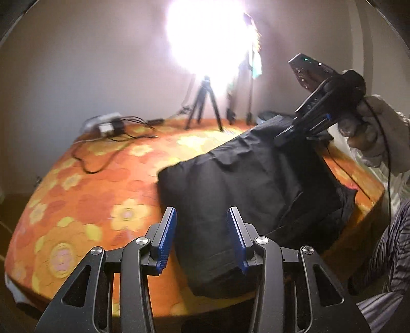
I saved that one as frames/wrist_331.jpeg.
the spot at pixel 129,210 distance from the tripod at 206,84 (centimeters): 42.9
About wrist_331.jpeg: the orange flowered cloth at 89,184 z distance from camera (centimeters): 27.2
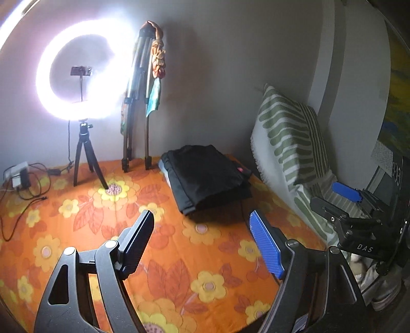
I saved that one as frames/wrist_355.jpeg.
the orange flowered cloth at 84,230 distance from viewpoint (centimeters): 28.3
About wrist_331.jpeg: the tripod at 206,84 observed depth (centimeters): 45.7
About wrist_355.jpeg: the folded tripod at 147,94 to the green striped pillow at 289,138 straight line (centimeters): 58.4
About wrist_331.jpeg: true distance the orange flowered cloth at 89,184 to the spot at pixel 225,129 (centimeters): 46.1
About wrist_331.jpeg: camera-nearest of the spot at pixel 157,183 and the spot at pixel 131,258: spot at pixel 131,258
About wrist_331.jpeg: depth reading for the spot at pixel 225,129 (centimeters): 55.0
